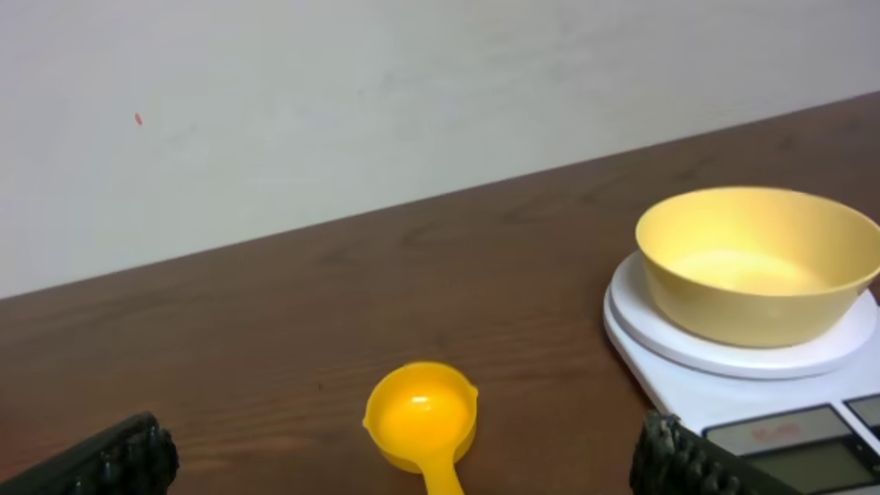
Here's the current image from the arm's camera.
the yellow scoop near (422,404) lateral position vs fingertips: Right 1.0 centimetres.
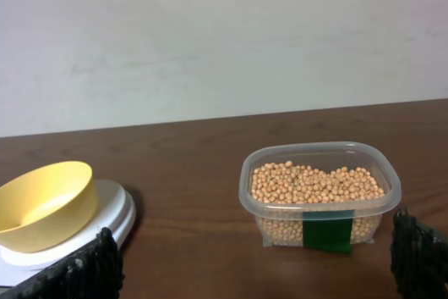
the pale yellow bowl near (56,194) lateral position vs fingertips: Left 24.4 centimetres.
